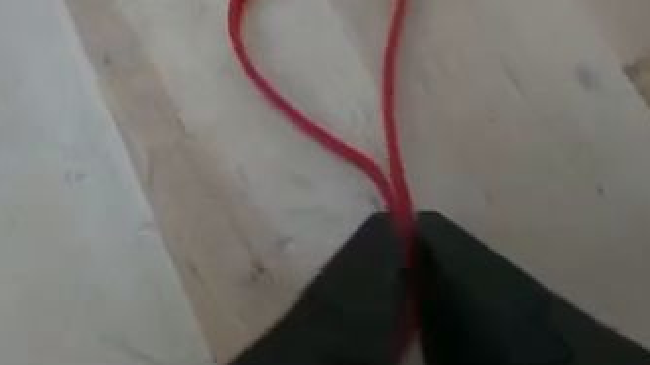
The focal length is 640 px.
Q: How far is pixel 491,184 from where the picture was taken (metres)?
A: 0.110 metres.
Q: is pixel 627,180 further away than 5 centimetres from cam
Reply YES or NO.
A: YES.
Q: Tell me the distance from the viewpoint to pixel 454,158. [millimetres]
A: 111 millimetres.
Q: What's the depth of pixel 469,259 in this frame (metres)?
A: 0.086 metres.
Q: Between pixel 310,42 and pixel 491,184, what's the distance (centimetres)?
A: 4.1 centimetres.
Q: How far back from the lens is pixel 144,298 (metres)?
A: 0.107 metres.
